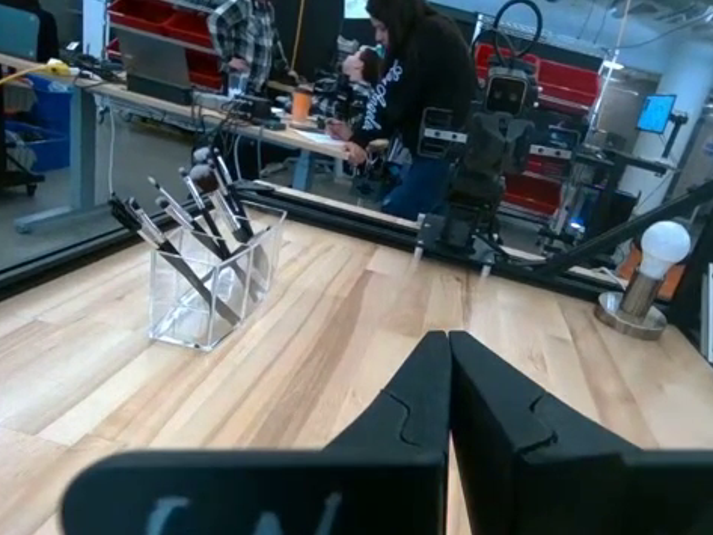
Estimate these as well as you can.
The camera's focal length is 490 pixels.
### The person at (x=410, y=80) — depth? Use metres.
About 1.80 metres from the camera.

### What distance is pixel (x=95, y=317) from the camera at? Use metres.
0.43 metres from the camera.

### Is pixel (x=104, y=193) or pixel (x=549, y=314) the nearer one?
Pixel (x=549, y=314) sits closer.

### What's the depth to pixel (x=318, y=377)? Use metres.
I'd estimate 0.41 metres.

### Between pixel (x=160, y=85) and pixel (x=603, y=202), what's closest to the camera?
Looks like pixel (x=160, y=85).

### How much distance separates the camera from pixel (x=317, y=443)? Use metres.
Pixel (x=317, y=443) sits about 0.34 metres away.

